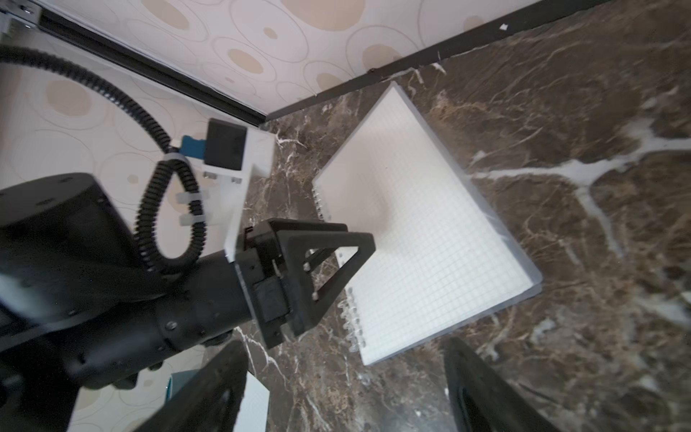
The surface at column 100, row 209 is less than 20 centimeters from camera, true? Yes
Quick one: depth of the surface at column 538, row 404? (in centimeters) 13.0 centimeters
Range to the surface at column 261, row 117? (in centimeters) 63.5 centimeters
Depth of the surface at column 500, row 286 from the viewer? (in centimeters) 14.8 centimeters
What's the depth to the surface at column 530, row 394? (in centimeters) 13.3 centimeters
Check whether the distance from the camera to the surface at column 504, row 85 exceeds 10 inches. No
